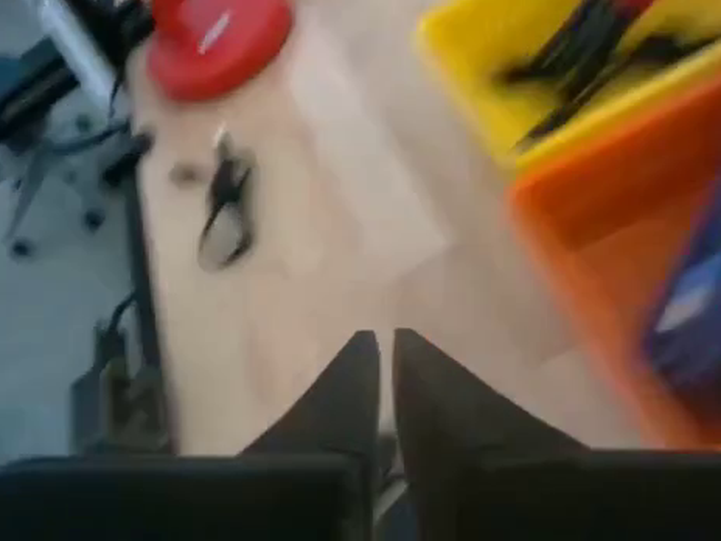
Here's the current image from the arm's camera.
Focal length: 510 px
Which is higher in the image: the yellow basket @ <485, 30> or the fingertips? In the image, the yellow basket @ <485, 30> appears higher than the fingertips.
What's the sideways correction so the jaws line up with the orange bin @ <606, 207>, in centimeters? Looks like 10.3 centimeters to the right.
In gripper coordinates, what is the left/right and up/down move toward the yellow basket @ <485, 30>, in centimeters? Go 6.8 centimeters to the right and 7.8 centimeters up.
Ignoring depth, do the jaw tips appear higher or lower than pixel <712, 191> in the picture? In the picture, the jaw tips appear lower than pixel <712, 191>.
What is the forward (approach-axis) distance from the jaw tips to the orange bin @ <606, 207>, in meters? Around 0.113 meters to go.
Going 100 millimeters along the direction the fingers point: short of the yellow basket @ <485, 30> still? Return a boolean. true
